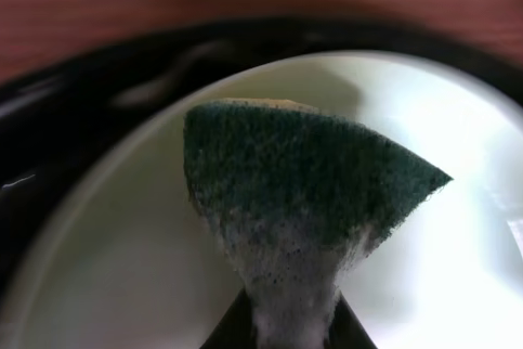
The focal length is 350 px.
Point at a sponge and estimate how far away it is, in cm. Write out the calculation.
Pixel: (304, 185)
Edge pixels: (184, 150), (351, 267)
Size in the image = √((351 - 184)² + (267 - 150)²) = 204 px
Actual size ≈ 4.4 cm
Depth = focal length × actual size / size in the image = 350 × 4.4 / 204 = 7.5 cm
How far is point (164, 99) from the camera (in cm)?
10.3
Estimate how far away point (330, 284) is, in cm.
7.4
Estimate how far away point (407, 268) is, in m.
0.13
